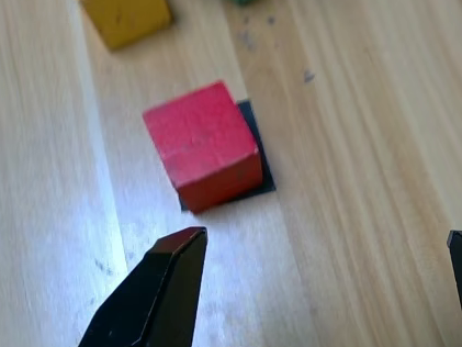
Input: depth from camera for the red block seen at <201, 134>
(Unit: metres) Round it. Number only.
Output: 0.19
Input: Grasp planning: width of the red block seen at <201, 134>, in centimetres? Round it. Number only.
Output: 4
